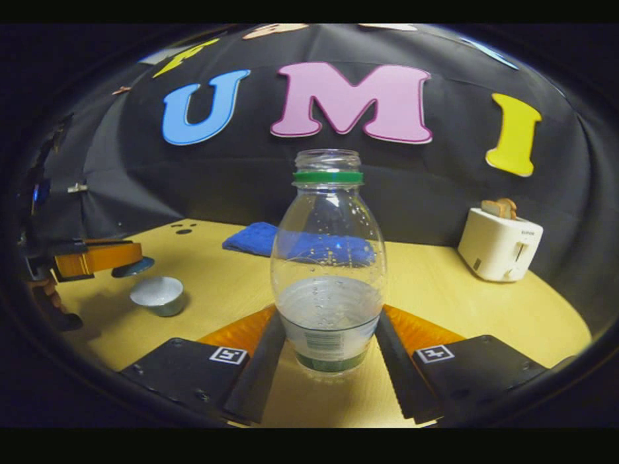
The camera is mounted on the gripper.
Measured across, the bottle comes to 6.2 centimeters.
The bottle lies at roughly 9.4 centimeters from the camera.
